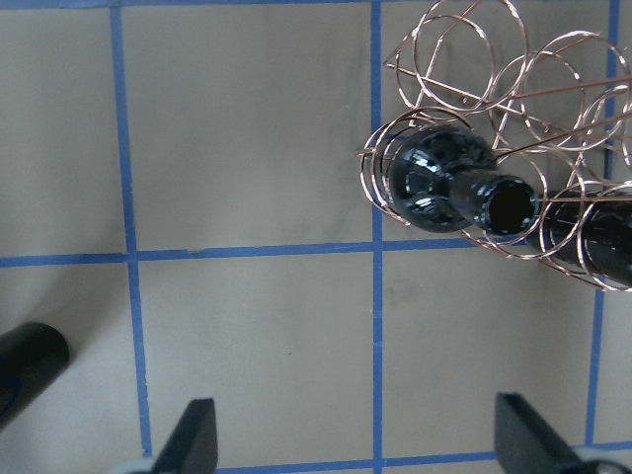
For this image, is pixel (64, 427) less than 8in away from the camera? True or false? -> False
For this image, is pixel (491, 188) less than 4in away from the camera? True or false? -> False
For this image, is pixel (165, 391) less than 40in away from the camera? True or false? -> True
For this image, is pixel (564, 193) less than 30in away from the camera? True or false? -> True
For this image, is pixel (121, 325) less than 12in away from the camera? True or false? -> False
For this image, is pixel (164, 139) less than 13in away from the camera? True or false? -> False
